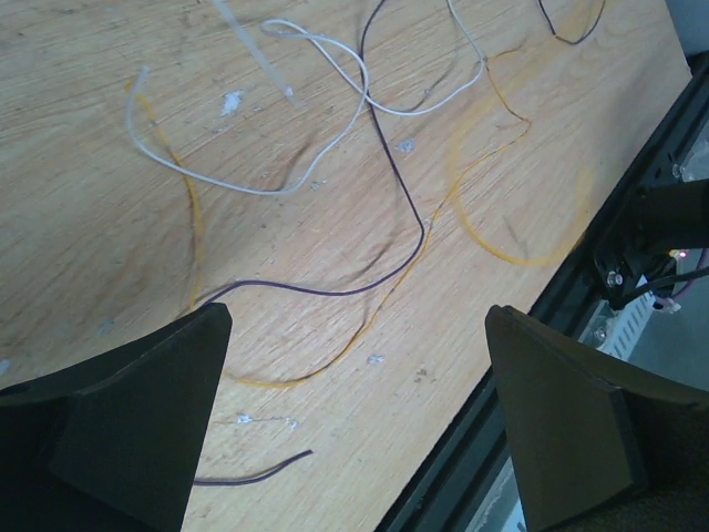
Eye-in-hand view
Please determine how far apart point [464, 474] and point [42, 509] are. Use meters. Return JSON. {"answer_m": 0.290}
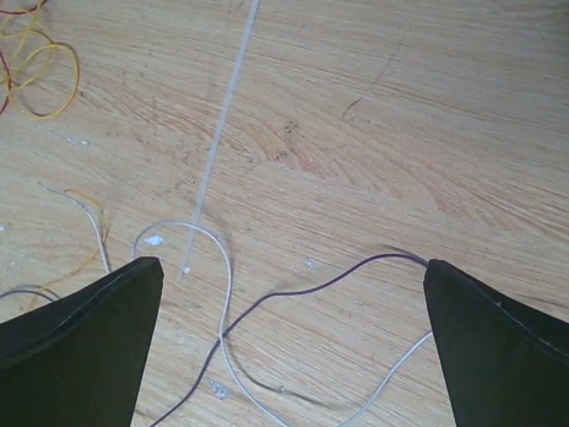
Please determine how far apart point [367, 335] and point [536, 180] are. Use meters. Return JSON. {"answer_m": 0.133}
